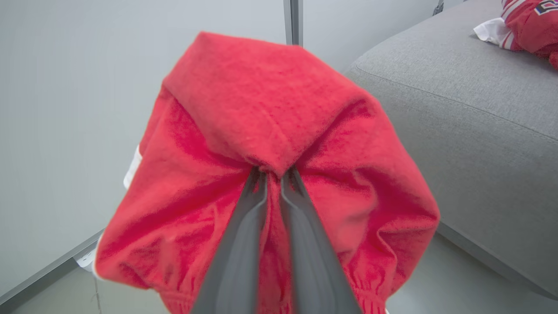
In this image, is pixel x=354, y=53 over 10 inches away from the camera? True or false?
true

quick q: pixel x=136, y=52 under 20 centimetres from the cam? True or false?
false

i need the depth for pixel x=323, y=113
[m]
Measured from the camera, pixel x=323, y=113 is 0.088 metres away.

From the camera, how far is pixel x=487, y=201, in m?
Along the camera's viewing axis, pixel x=487, y=201 is 0.308 metres out.

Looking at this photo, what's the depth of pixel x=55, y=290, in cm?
Looking through the camera, pixel x=55, y=290 is about 47.9 centimetres away.

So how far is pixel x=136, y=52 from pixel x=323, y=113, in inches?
The straight-line distance between pixel x=136, y=52 and pixel x=323, y=113 is 18.1 inches.

